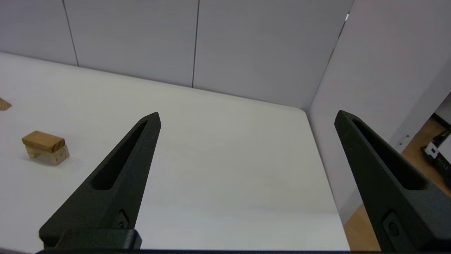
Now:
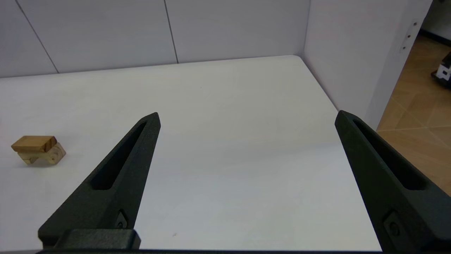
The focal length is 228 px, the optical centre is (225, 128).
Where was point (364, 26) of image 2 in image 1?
[365, 118]
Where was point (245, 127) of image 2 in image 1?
[240, 173]
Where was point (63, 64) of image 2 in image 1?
[85, 59]
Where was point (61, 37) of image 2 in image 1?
[92, 37]
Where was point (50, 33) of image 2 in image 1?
[83, 31]
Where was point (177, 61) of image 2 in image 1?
[192, 85]
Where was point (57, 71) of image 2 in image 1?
[77, 64]
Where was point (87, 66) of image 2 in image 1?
[108, 68]
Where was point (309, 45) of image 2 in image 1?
[316, 106]
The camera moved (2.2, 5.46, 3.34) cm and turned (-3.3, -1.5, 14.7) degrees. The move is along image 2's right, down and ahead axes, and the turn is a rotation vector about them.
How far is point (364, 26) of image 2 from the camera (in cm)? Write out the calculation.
In image 1: (365, 118)
Lens distortion: small
Corrected for the turn = (365, 118) rotated by (3.3, 1.5, -14.7) degrees = (366, 68)
Disparity in y = 68 − 26 = 42 px
Pixels from centre = 68 − 128 = -60 px
Depth = (focal length × move down − pixels from centre × move ahead) ÷ disparity = (228 × 5.46 − (-60) × 3.34) ÷ 42 = (1244.88 − (-200.4)) ÷ 42 = 1445.28 ÷ 42 = 34.4 cm
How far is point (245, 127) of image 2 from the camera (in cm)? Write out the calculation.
In image 1: (240, 173)
Lens distortion: small
Corrected for the turn = (240, 173) rotated by (3.3, 1.5, -14.7) degrees = (255, 154)
Disparity in y = 154 − 127 = 27 px
Pixels from centre = 154 − 128 = 26 px
Depth = (focal length × move down − pixels from centre × move ahead) ÷ disparity = (228 × 5.46 − 26 × 3.34) ÷ 27 = (1244.88 − 86.84) ÷ 27 = 1158.04 ÷ 27 = 42.9 cm
